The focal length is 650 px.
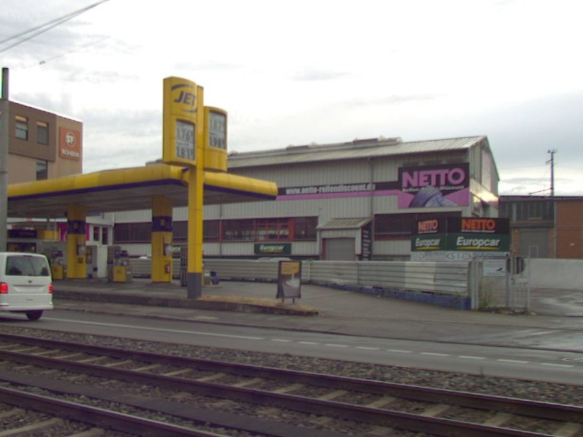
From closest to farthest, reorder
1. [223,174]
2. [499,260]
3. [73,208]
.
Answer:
[499,260], [223,174], [73,208]

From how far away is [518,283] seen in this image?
22125 mm

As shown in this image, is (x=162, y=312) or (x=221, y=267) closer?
(x=162, y=312)

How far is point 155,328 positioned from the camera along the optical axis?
17.8 metres

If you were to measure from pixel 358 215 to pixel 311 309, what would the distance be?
3029 cm

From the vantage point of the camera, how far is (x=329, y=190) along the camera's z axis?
5245 centimetres

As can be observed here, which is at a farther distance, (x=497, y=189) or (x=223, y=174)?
(x=497, y=189)

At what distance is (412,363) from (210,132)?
15.6m

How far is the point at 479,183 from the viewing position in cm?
5252

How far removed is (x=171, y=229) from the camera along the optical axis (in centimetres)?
3324

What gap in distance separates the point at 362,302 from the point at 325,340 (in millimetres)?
10457

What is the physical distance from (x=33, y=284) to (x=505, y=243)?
1667cm

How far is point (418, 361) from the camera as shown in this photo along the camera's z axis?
38.6 ft

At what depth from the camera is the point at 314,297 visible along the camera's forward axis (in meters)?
27.8

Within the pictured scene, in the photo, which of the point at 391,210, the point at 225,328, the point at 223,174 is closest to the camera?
the point at 225,328

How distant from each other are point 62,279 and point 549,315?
1504 centimetres

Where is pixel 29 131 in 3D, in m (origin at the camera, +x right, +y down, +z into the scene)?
(-25.73, -8.46, 61.35)

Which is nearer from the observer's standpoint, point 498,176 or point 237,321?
point 237,321

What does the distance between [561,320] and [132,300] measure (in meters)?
14.9

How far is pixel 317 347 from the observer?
45.3 feet

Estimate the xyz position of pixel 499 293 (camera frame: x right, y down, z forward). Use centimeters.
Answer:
(669, 243, 2239)

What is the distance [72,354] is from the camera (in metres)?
11.2

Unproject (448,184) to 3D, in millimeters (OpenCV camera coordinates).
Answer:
(11071, -2307, 48935)
